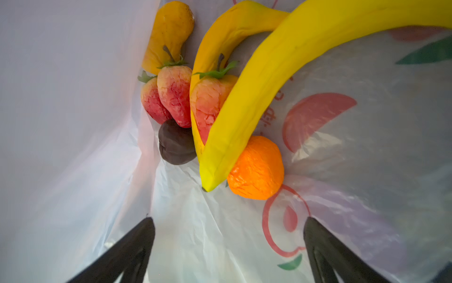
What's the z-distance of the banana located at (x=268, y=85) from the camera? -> 4.3 inches
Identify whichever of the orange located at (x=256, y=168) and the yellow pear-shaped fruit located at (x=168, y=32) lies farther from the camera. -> the yellow pear-shaped fruit
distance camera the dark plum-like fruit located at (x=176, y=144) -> 7.7 inches
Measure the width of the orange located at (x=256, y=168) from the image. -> 1.7 inches
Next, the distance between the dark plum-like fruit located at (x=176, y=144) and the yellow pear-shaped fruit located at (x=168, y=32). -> 4.7 inches
